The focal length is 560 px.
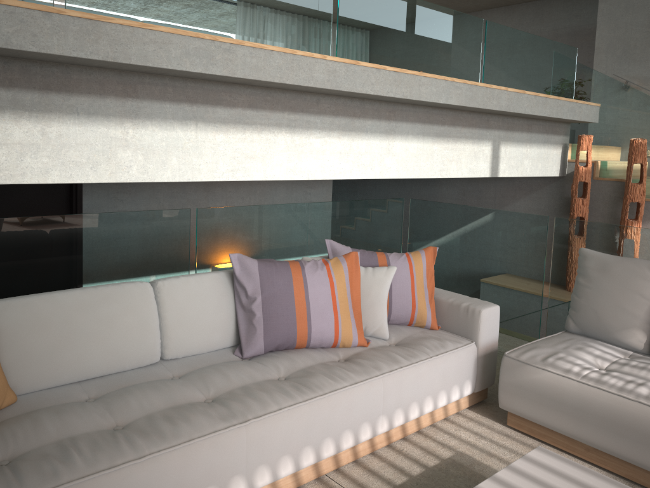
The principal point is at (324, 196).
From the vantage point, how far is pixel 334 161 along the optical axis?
152 inches

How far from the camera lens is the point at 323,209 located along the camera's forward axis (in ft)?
14.8

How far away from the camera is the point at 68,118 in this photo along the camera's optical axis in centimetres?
272

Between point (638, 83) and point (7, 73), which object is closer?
point (7, 73)

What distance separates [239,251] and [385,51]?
69.5 inches

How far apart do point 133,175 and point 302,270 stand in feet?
3.35

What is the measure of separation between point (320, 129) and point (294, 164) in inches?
12.3

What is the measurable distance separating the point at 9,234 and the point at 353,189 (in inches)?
236

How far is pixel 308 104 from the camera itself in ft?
12.1

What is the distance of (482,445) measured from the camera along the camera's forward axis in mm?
2749

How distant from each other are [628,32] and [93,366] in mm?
7085

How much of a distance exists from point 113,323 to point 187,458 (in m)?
0.79

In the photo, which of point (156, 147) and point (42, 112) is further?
point (156, 147)

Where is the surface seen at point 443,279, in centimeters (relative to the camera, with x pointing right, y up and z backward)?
(103, -72, -489)

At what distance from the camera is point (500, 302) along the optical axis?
447 cm

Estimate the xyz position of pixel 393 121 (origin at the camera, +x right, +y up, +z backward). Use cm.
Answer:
(51, 57, -422)

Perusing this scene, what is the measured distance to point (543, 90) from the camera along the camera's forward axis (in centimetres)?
545

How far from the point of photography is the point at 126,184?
4632mm

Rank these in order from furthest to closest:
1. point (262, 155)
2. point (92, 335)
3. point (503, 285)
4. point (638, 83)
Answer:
point (638, 83)
point (503, 285)
point (262, 155)
point (92, 335)

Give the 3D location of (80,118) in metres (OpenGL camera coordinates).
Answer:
(-1.20, 0.38, -2.75)

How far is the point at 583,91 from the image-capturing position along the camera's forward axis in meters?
6.03

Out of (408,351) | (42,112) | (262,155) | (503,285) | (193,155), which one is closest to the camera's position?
(42,112)
